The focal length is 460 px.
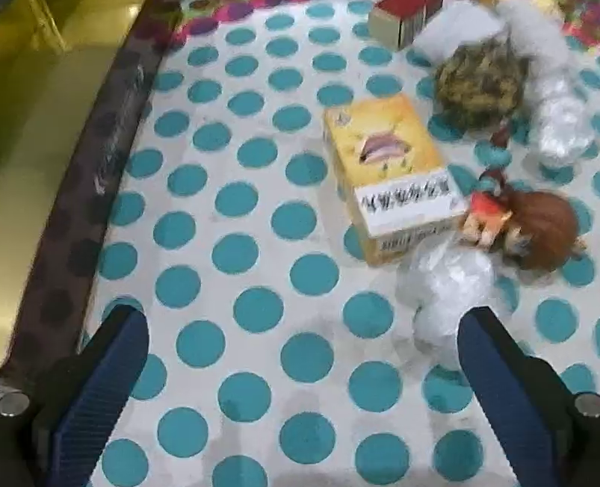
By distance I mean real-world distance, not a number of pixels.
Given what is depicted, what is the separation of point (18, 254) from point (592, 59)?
1.464 feet

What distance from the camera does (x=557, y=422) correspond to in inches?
2.62

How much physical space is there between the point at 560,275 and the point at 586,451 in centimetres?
18.6

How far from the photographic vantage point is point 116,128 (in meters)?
0.253

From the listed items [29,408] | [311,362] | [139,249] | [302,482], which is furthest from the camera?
[139,249]

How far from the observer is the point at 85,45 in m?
0.337

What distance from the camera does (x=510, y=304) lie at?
8.46 inches

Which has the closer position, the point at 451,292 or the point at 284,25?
the point at 451,292

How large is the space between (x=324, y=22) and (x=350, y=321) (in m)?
0.240

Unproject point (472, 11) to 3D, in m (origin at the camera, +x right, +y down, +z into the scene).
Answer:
(0.119, -0.154, 0.267)

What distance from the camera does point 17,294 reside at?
23.2 cm

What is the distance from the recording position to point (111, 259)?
0.243 m

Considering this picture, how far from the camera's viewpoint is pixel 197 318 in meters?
0.224

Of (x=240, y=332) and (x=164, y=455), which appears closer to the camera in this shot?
(x=164, y=455)

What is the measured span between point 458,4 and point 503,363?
278 millimetres

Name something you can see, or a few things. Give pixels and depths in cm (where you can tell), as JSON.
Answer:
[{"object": "red box", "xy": [403, 17], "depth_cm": 28.8}, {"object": "crumpled clear plastic wrap", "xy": [447, 290]}, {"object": "yellow carton", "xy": [391, 174], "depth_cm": 22.2}, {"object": "brown-haired figurine", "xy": [530, 230], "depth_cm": 19.4}, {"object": "knotted rope ball", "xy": [481, 81]}]

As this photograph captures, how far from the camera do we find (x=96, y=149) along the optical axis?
230mm

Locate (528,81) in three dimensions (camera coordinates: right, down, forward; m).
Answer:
(0.154, -0.104, 0.265)
